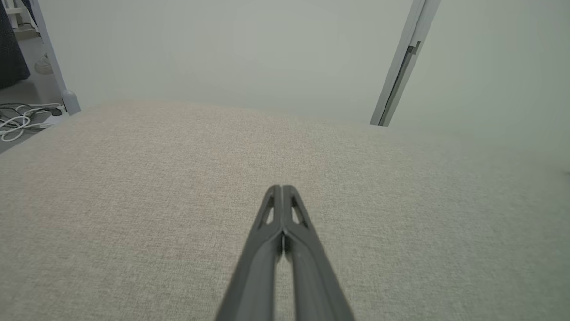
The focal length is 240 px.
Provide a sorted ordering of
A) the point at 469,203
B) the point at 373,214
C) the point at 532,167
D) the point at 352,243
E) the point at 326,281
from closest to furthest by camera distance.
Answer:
the point at 326,281, the point at 352,243, the point at 373,214, the point at 469,203, the point at 532,167

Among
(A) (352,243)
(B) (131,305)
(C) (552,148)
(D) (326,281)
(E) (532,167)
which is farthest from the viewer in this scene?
(C) (552,148)

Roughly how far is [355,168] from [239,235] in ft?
0.57

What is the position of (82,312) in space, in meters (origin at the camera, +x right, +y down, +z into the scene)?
(-0.132, 0.098, 0.143)

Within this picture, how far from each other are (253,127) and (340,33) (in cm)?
44.1

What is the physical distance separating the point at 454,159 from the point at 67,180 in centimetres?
50.0

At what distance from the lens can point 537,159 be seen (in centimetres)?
42.9

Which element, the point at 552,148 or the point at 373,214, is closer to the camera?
the point at 373,214

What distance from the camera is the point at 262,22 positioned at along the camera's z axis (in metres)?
0.64

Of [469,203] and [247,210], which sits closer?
[247,210]

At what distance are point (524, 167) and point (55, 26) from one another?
1.14m

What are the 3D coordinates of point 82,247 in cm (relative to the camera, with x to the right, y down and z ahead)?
(-15.8, 6.7, 17.7)

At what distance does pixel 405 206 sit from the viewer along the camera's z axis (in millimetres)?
251

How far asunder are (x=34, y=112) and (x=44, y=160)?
1.26 meters

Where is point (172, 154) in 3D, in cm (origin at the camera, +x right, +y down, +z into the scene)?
(-13.4, -0.7, 28.5)

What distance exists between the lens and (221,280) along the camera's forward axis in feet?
0.55

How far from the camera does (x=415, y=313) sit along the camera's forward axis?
0.535ft

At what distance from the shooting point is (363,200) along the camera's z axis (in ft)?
0.82

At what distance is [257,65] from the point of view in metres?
0.70

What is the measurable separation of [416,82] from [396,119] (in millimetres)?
123

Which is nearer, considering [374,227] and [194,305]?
[194,305]

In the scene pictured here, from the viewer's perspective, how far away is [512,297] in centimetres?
17.8

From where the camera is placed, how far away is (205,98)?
75.1 cm
